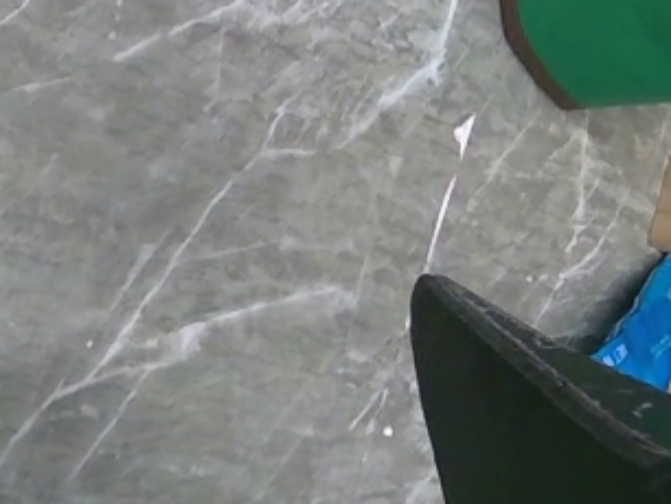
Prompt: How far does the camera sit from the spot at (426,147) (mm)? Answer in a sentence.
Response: Along the camera's viewing axis, the spot at (426,147) is 462 millimeters out.

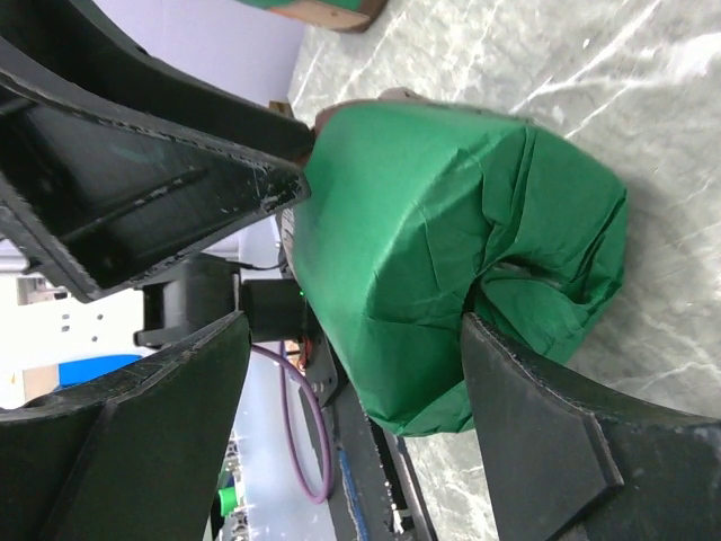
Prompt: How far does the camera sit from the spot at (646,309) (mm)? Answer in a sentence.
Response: Along the camera's viewing axis, the spot at (646,309) is 161 millimeters out.

